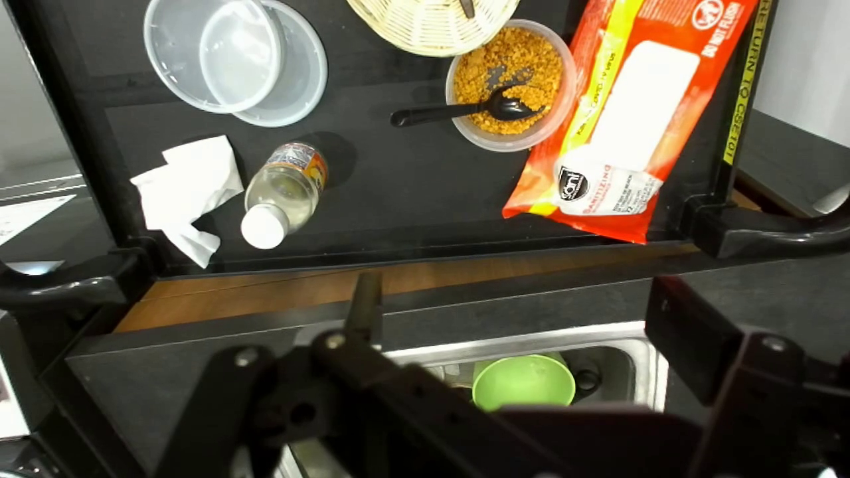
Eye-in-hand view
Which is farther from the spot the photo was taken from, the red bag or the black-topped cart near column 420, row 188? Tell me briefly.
The black-topped cart.
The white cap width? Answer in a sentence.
That'd be about 1.4 inches.
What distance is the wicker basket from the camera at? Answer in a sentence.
The wicker basket sits about 16.5 inches away.
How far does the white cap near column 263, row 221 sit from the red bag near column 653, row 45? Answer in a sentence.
It's about 14.0 inches.
